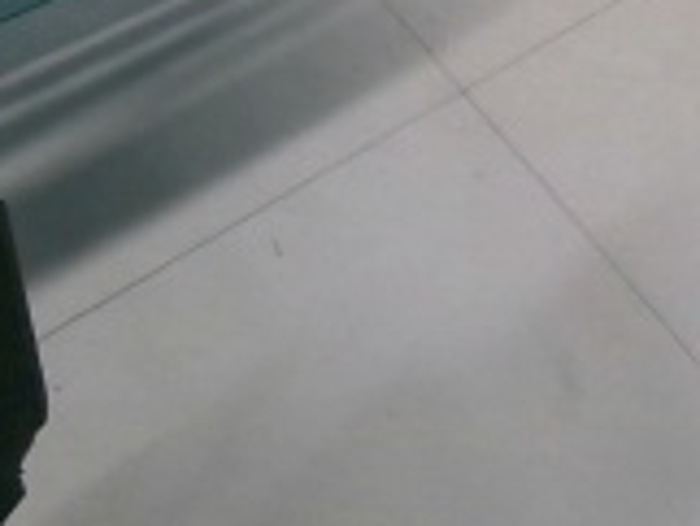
Weighing point (523, 515) against point (519, 154) for camera distance, the nearer is point (523, 515).
Seen from the camera, point (215, 289) lies at a depth of 14 centimeters.
Point (410, 163) lies at a distance from point (528, 293) of about 3 centimeters.
The distance between the lens and point (532, 445) is 14 centimeters.
Looking through the camera, point (410, 163) is about 15 centimeters away.
Point (293, 71) appears at a camera distance of 16 centimeters.
From point (293, 71) to point (215, 289) it is 4 centimeters.
